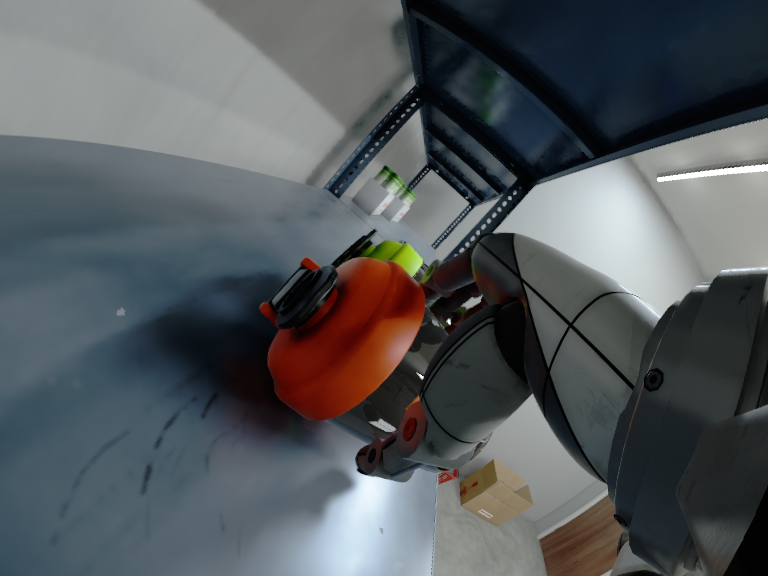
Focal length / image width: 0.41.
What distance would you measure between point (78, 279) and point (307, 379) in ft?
0.418

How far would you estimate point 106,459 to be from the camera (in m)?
0.068

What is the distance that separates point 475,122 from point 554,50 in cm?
46.9

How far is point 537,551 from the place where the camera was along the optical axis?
6.972ft

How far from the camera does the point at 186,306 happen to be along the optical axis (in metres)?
0.158

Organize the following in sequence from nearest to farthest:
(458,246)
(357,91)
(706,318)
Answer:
(706,318) < (357,91) < (458,246)

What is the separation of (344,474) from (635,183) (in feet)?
8.883

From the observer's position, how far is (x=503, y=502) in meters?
2.075

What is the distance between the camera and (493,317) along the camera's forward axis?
0.280 ft

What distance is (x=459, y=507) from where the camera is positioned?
211.3 cm

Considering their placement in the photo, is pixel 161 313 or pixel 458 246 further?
pixel 458 246

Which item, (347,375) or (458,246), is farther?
(458,246)

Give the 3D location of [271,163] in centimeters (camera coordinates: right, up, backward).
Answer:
(-23.9, 26.4, -61.1)

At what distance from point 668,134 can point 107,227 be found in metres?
0.480

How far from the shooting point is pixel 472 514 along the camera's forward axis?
6.977ft

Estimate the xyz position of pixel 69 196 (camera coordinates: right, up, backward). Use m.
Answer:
(-0.201, 0.059, -0.125)

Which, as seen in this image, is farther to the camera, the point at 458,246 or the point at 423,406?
the point at 458,246

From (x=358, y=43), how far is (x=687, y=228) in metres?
2.731

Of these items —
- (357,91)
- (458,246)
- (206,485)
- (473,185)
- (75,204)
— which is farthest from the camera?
(473,185)

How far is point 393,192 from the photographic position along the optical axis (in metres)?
1.096

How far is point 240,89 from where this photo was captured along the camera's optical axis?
0.367 m

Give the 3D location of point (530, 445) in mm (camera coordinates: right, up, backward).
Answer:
(1296, -1393, -2365)

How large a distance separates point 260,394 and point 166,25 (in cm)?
36.1
